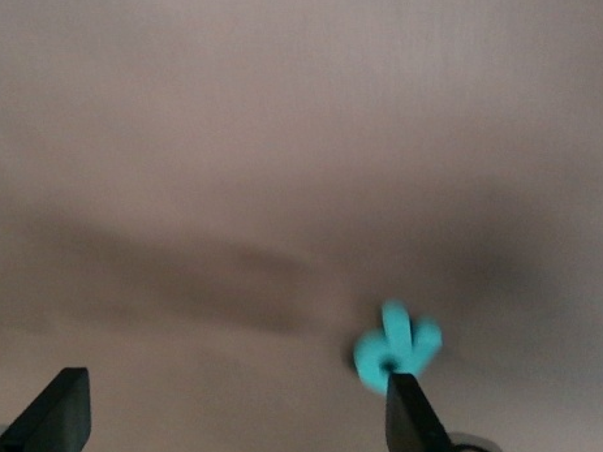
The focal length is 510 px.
> Which is nearer to us in this shot, the spot at (573, 431) or the spot at (447, 159)?
the spot at (447, 159)
> Please compare the spot at (115, 38) and the spot at (318, 266) and say which is nearer to the camera.
the spot at (115, 38)
> How long would a straight line from the spot at (115, 38) to the spot at (447, 159) be?
roughly 121 mm
> Who is nearer to the camera, the spot at (108, 345) or the spot at (289, 38)?
the spot at (289, 38)
> i need the depth for the spot at (98, 278)
roughly 183 mm
> Q: distance between the spot at (108, 345) and the spot at (98, 278)?
roughly 29 mm
> Now find how far the spot at (289, 38) is from the spot at (318, 266).
roughly 83 mm
